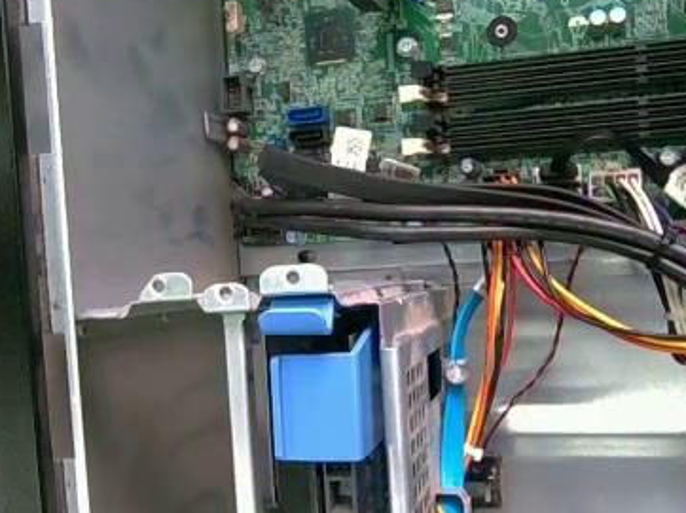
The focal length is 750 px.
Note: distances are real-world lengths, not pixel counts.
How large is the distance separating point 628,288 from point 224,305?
191mm

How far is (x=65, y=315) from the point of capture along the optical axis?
0.187 m

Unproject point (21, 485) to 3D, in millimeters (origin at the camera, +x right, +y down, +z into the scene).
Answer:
(-80, 57, 184)

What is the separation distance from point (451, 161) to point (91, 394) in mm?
167

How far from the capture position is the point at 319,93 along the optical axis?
32.8 centimetres

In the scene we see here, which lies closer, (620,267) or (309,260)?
(620,267)

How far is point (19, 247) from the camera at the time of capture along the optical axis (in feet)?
0.606

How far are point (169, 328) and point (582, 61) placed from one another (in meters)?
0.189

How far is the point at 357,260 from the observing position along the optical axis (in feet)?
1.092

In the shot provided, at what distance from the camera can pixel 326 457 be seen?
17.8cm

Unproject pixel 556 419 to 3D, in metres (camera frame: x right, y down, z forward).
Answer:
(0.092, 0.070, 0.315)

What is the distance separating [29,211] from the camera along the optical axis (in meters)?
0.187

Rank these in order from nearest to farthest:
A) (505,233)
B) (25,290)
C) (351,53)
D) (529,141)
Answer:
(25,290)
(505,233)
(529,141)
(351,53)

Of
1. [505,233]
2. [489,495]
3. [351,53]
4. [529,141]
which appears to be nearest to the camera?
[505,233]

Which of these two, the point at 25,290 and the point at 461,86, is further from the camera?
the point at 461,86

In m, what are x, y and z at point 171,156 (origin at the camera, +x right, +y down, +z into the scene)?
(-0.066, -0.038, 0.295)

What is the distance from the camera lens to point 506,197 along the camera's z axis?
24.4cm

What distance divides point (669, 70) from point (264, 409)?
204 millimetres

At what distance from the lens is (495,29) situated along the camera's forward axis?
307 mm

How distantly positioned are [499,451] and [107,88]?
214 mm

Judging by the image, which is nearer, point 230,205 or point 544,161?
point 544,161

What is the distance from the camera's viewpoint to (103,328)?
0.240 meters

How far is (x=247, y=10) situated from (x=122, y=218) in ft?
0.416
